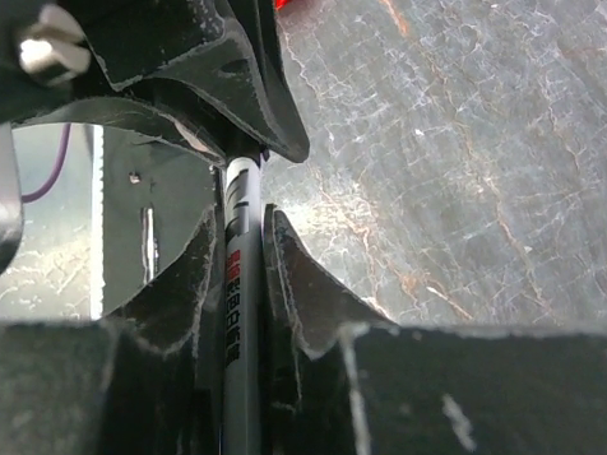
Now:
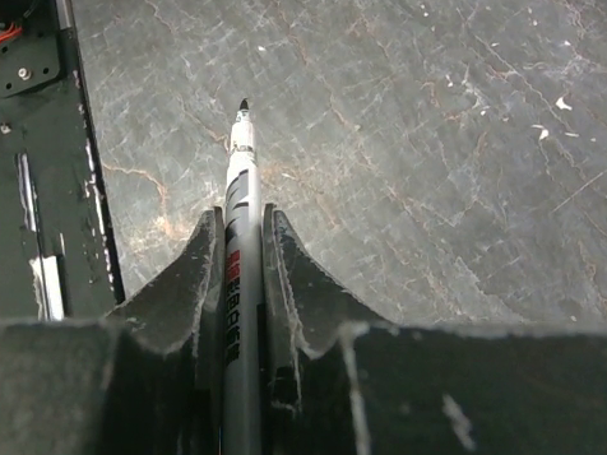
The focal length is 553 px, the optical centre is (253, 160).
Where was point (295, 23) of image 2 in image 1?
[463, 107]
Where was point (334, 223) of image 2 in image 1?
hidden
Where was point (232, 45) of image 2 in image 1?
[385, 123]
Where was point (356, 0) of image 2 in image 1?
[544, 89]
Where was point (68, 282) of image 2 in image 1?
hidden
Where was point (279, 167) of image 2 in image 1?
[425, 278]
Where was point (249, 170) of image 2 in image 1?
moved
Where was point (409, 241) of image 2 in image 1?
hidden
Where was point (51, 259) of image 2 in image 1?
hidden
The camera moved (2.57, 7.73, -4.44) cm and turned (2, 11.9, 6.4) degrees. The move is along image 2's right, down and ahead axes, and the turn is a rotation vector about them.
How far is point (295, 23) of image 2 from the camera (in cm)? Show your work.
Same point in image 1: (463, 107)
Lens distortion: small
With the camera's turn undone = (463, 107) rotated by (-2, -11.9, -6.4) degrees = (334, 113)
Disparity in y = 113 − 23 = 90 px
Pixels from centre = 113 − 160 = -47 px
Depth = (focal length × move down − pixels from centre × move ahead) ÷ disparity = (553 × 7.73 − (-47) × (-4.44)) ÷ 90 = (4274.69 − 208.68) ÷ 90 = 4066.01 ÷ 90 = 45.2 cm
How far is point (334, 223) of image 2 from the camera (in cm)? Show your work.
Same point in image 1: hidden, so can't triangulate
Estimated depth ≈ 40.1 cm
